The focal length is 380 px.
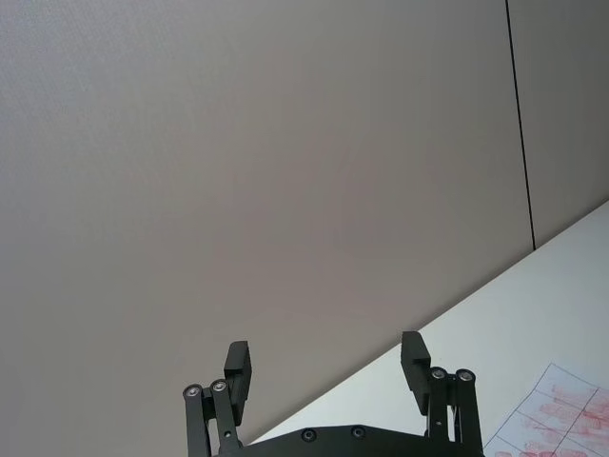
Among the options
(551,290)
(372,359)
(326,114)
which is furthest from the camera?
(551,290)

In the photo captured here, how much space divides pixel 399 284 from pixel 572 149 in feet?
1.25

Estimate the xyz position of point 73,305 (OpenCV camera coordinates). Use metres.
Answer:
(-0.169, 0.060, 0.270)

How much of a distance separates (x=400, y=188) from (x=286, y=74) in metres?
0.17

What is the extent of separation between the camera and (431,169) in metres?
0.43

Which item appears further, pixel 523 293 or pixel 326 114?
pixel 523 293

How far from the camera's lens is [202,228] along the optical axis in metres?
0.31

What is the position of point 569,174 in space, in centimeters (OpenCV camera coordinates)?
(40.9, -7.5, 57.6)

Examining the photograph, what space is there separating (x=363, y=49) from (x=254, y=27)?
0.370 ft

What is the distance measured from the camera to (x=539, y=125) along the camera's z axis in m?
0.52

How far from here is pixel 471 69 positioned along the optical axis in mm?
438

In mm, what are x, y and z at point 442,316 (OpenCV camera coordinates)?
(165, 113, 451)

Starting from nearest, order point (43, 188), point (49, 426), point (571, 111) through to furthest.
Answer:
1. point (43, 188)
2. point (49, 426)
3. point (571, 111)

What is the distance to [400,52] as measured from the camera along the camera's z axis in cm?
38.3

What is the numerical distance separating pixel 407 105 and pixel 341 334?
0.828 ft

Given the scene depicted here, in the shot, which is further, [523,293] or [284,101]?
[523,293]

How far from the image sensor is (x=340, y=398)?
0.37 metres

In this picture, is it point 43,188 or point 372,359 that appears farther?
point 372,359

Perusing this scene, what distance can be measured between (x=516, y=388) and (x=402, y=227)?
18.6 centimetres

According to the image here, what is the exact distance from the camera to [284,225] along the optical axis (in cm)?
34.5

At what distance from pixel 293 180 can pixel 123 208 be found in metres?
0.14

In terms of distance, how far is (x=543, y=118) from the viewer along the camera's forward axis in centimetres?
52.2

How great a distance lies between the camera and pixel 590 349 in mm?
357
